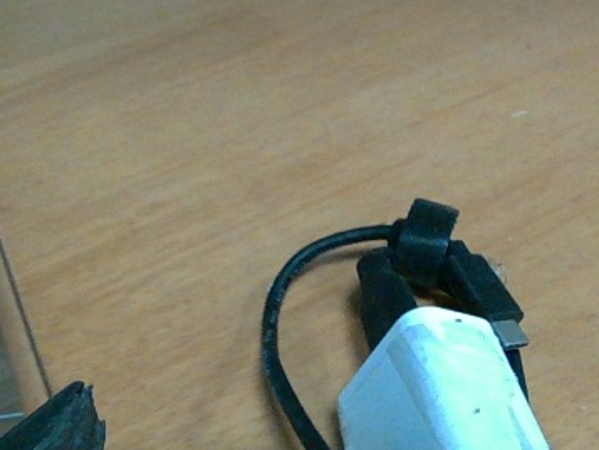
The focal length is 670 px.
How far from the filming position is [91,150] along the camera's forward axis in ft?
0.908

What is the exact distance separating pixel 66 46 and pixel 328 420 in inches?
10.85

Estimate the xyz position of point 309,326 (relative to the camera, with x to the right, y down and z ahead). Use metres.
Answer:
(0.003, 0.029, 0.190)

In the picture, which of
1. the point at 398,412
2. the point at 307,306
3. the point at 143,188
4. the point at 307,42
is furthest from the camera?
the point at 307,42

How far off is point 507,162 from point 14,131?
20.7 centimetres

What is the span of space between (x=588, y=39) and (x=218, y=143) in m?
0.173

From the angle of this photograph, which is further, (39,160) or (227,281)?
(39,160)

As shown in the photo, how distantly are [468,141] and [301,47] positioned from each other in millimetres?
114

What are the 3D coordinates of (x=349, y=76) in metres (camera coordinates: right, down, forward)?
(0.022, -0.065, 0.303)

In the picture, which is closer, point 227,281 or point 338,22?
point 227,281

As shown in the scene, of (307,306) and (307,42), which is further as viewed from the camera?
(307,42)

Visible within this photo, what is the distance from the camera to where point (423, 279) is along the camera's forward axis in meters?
0.187

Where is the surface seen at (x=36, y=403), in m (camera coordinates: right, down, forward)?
(-0.074, 0.050, 0.183)

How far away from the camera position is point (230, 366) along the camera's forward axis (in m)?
0.181

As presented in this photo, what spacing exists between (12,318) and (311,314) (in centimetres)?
9.6

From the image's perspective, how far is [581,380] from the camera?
0.166 m

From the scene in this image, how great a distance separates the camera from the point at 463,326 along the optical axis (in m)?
0.137

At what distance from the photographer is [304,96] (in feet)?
0.962

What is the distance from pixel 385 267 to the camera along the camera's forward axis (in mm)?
175

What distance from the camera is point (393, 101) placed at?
0.282 meters

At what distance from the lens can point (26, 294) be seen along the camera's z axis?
0.699 feet

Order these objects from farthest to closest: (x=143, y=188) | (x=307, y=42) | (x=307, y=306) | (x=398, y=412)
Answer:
(x=307, y=42) > (x=143, y=188) > (x=307, y=306) > (x=398, y=412)

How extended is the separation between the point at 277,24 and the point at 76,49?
106 millimetres
